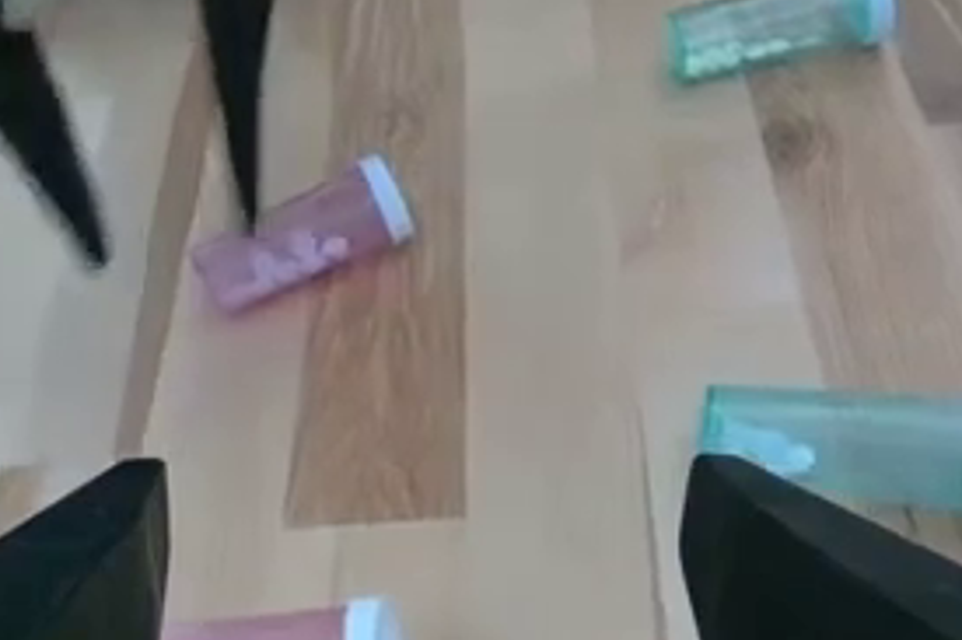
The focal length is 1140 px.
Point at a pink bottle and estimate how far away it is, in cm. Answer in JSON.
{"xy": [337, 222], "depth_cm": 33.7}
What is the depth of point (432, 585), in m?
0.264
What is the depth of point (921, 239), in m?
0.291
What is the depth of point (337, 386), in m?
0.311
